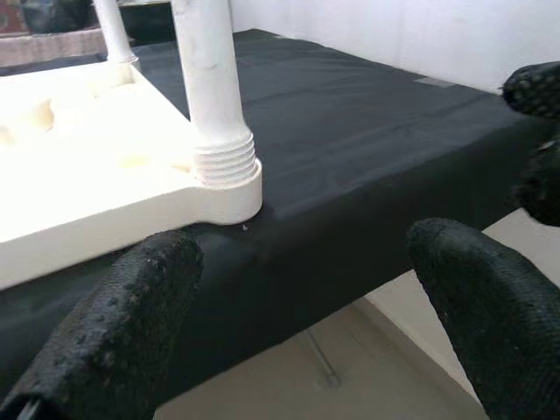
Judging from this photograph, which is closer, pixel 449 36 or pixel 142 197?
pixel 142 197

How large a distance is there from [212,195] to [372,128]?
0.240 m

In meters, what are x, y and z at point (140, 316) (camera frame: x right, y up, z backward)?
(-0.026, -0.020, -0.066)

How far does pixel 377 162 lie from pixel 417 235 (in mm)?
255

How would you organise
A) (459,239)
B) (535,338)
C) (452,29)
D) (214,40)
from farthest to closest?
(452,29) > (214,40) > (459,239) > (535,338)

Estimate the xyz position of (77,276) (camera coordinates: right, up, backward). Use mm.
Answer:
(-132, -43, -227)

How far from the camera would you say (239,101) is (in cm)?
24.0

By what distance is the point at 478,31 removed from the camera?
534mm

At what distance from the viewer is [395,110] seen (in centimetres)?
46.7

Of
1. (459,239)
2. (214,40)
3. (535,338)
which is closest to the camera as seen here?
(535,338)

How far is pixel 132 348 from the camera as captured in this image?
2.48 inches

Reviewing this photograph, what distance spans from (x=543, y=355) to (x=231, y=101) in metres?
0.211

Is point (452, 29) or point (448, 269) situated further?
point (452, 29)

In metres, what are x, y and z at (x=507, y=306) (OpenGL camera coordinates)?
(0.042, -0.018, -0.066)

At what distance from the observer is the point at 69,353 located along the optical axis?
0.055 metres

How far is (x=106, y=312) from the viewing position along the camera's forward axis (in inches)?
2.43

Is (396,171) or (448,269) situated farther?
(396,171)

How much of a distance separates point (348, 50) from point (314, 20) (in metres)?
0.131

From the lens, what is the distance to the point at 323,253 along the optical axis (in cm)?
27.7

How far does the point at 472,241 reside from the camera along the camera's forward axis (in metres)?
0.079

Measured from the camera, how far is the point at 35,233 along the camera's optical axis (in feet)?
0.699

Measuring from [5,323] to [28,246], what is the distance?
0.045 meters

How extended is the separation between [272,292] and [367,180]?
131 millimetres
